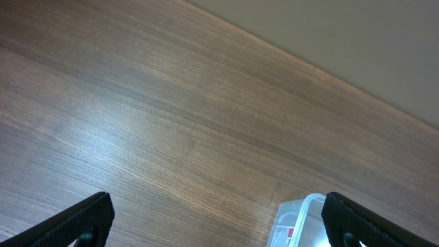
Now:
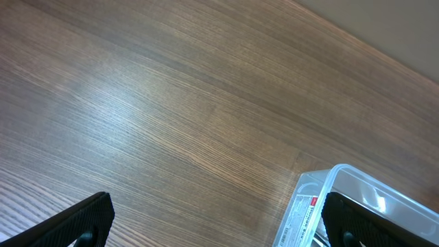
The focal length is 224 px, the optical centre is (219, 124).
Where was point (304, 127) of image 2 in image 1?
[281, 157]
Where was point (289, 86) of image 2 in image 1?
[264, 118]
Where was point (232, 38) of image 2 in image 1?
[210, 76]
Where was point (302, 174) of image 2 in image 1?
[281, 204]
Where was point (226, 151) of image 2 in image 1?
[207, 185]
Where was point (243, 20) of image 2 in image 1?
[219, 60]
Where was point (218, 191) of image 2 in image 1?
[200, 226]
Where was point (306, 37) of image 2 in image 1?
[278, 72]
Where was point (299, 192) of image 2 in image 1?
[279, 222]
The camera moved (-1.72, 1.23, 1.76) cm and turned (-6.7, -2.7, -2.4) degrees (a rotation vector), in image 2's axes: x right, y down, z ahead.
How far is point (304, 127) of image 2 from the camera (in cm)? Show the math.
Match in image 1: (281, 157)
Lens distortion: small
With the camera's turn undone = (281, 157) rotated by (6.7, 2.7, 2.4) degrees = (291, 134)
Parallax in x = 291 - 304 = -13 px
Pixels from centre = 291 - 219 = 72 px
Depth = (focal length × move right - pixels from centre × move ahead) / parallax = (224 × (-1.72) - 72 × 1.76) / (-13) = (-385.28 - 126.72) / (-13) = -512 / (-13) = 39.4 cm
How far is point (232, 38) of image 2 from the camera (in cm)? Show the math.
Match in image 1: (210, 76)
Lens distortion: small
With the camera's turn undone = (210, 76) rotated by (6.7, 2.7, 2.4) degrees = (223, 48)
Parallax in y = 48 - 38 = 10 px
Pixels from centre = 48 - 124 = -76 px
Depth = (focal length × move down - pixels from centre × move ahead) / parallax = (224 × 1.23 - (-76) × 1.76) / 10 = (275.52 - (-133.76)) / 10 = 409.28 / 10 = 40.9 cm
